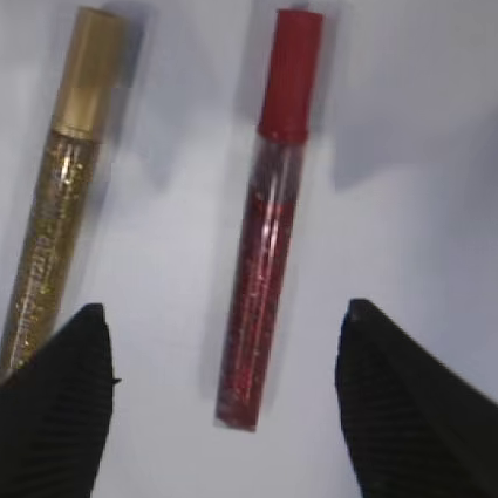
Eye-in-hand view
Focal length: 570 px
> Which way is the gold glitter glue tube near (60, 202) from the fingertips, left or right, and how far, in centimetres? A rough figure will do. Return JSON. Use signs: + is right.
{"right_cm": -4}
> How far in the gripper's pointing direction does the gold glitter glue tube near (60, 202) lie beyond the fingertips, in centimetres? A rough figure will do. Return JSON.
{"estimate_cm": 5}
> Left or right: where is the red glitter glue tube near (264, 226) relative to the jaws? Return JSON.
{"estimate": "right"}
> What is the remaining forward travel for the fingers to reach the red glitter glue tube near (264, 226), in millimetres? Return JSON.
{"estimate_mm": 41}
